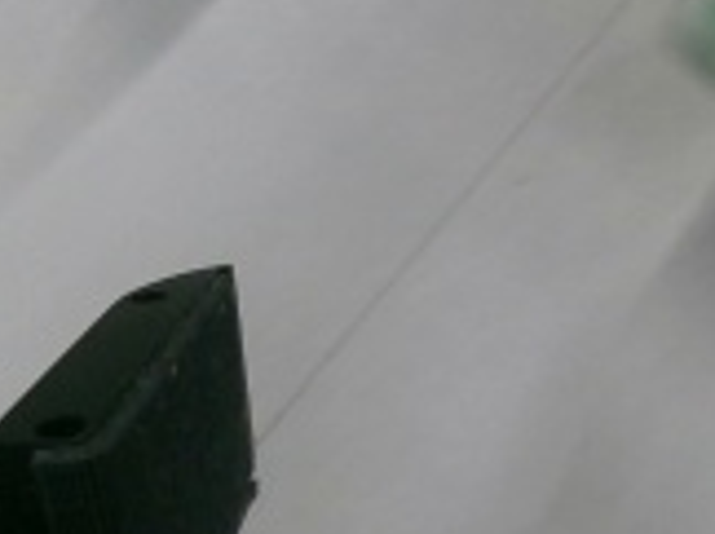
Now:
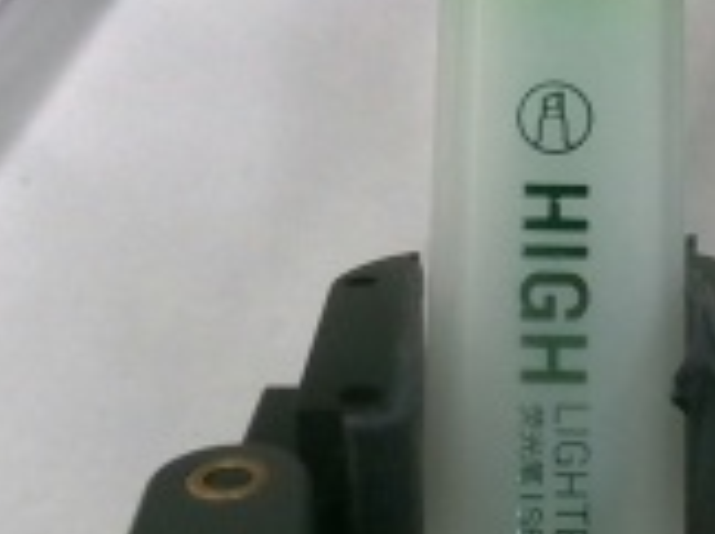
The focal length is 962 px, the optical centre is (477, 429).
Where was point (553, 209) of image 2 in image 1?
out of view
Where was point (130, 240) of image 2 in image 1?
[366, 7]
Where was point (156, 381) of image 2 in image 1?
[372, 105]
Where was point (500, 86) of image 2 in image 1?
out of view
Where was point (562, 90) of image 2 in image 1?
out of view
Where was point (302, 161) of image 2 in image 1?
out of view
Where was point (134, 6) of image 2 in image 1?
out of view
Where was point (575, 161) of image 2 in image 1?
out of view
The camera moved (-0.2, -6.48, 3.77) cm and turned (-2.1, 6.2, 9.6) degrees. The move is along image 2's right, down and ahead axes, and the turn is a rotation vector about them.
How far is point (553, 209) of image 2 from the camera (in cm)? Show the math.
Match in image 1: out of view, so can't triangulate
Estimated depth ≈ 8.1 cm
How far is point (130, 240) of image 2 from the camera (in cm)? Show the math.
Match in image 1: (366, 7)
Lens distortion: small
Corrected for the turn = (366, 7) rotated by (2.1, -6.2, -9.6) degrees = (181, -11)
Shift in y = -11 - 240 = -251 px
Pixels from centre = -11 - 429 = -440 px
Depth = (focal length * move down - pixels from centre * move ahead) / shift = (962 * (-6.48) - (-440) * 3.77) / (-251) = (-6233.76 - (-1658.8)) / (-251) = -4574.96 / (-251) = 18.2 cm
